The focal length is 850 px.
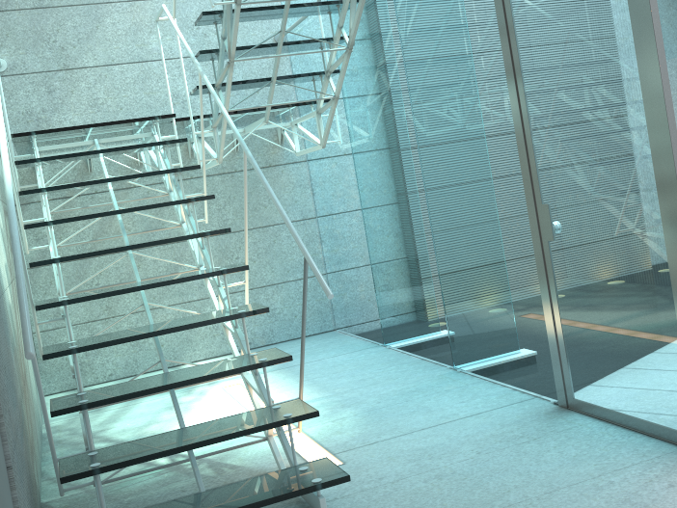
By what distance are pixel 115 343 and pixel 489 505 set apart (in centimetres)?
145

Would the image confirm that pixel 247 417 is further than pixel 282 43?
No

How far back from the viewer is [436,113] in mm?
3947

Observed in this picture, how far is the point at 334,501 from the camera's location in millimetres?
2799

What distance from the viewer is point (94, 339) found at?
3.23 meters

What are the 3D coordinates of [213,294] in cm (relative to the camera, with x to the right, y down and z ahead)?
(-56, 18, 389)

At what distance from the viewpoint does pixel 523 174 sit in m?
3.31

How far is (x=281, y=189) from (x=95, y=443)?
2.40 meters

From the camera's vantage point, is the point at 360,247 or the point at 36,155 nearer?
the point at 36,155

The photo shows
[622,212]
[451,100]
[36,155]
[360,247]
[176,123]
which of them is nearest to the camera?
[622,212]

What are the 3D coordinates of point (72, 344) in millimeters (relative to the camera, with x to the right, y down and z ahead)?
(-979, 333, 3204)

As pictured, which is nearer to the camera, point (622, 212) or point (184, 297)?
point (622, 212)

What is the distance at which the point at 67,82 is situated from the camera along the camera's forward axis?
17.9 feet

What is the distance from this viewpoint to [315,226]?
19.7 feet

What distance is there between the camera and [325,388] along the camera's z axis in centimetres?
437

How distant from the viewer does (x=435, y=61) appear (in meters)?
3.86

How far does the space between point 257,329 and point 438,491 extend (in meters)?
3.29

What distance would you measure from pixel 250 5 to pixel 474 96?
275 centimetres

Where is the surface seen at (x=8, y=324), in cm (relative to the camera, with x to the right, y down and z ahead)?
(-123, 26, 323)

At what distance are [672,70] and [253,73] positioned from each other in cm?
358

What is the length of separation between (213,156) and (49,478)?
2.04 meters

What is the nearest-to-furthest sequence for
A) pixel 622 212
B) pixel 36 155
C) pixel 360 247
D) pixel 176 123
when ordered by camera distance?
pixel 622 212 < pixel 36 155 < pixel 176 123 < pixel 360 247

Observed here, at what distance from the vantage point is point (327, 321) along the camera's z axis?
19.9 ft
